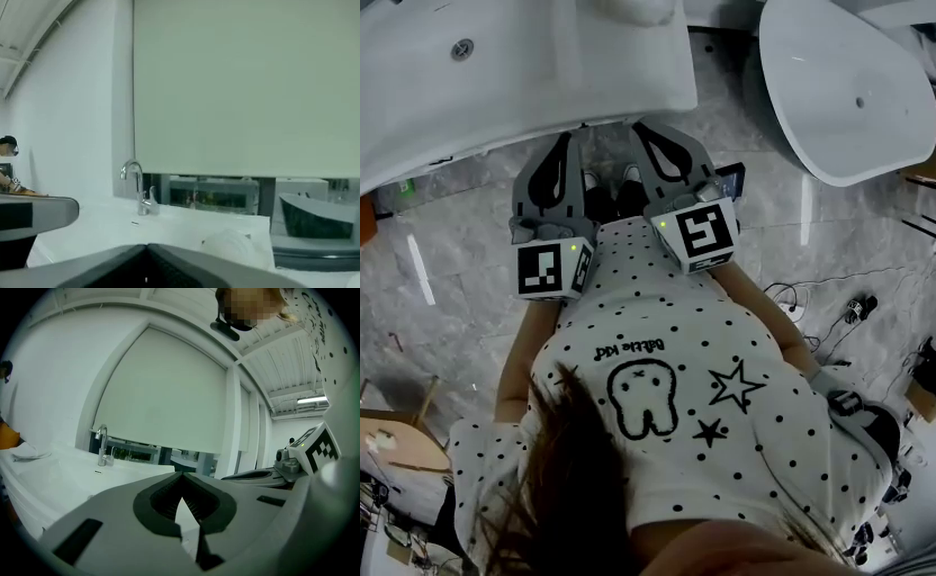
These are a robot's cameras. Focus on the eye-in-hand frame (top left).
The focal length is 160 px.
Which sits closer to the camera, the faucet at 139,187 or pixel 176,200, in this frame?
the faucet at 139,187
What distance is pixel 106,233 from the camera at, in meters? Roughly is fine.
about 0.54m
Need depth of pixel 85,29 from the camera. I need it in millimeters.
about 1037mm
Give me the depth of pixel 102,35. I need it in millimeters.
about 935mm
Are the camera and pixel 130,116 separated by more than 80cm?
yes
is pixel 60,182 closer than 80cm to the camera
no
